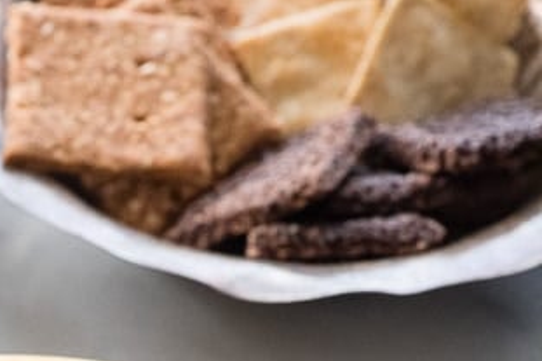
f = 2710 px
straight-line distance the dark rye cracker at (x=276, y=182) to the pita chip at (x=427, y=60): 7.1cm
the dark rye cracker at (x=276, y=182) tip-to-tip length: 5.5cm
